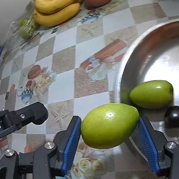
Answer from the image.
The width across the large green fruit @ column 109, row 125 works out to 0.038 meters.
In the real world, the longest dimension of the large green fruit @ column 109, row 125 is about 0.054 meters.
